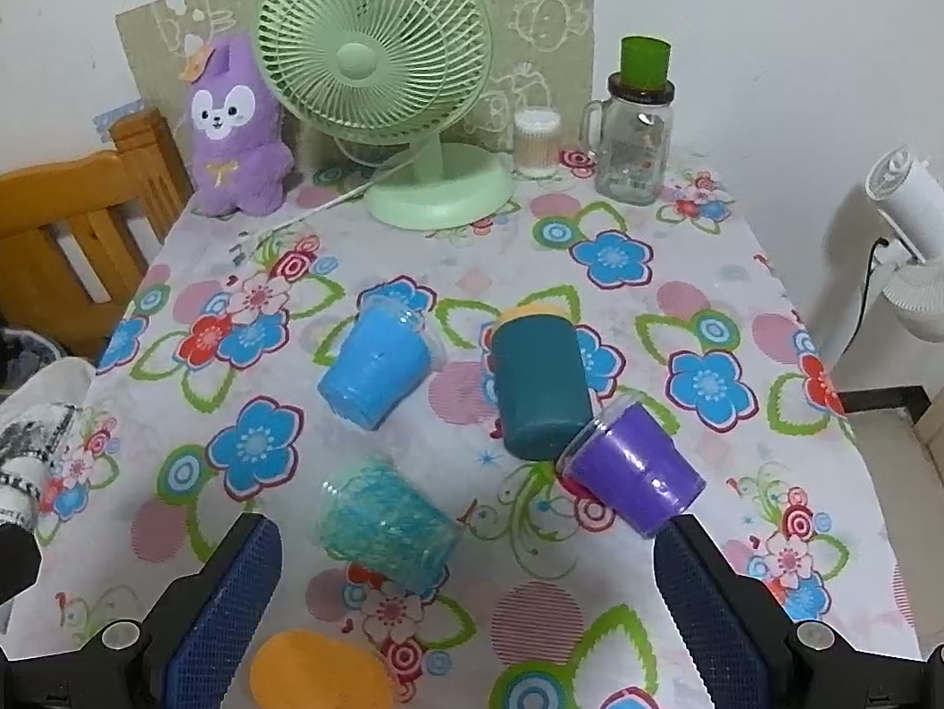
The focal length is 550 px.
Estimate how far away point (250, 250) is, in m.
0.578
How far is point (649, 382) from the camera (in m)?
0.427
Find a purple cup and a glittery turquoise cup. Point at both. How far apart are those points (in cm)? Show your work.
Purple cup: at (622, 454), depth ≈ 32.0 cm
Glittery turquoise cup: at (379, 522), depth ≈ 30.5 cm
Gap in the image plane ≈ 14.8 cm
Depth gap = 32.0 - 30.5 = 1.5 cm
Straight-line distance = √(gap in the image plane² + depth gap²) = √(14.8² + 1.5²) = 14.9 cm
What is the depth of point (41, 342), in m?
0.828
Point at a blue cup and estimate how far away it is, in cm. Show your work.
Location: (388, 353)
Opposite edges: (342, 344), (417, 385)
Apparent span = √((417 - 342)² + (385 - 344)²) = 85 px
Physical span ≈ 6.3 cm
Distance = focal length × physical span / apparent span = 550 × 6.3 / 85 = 40.8 cm
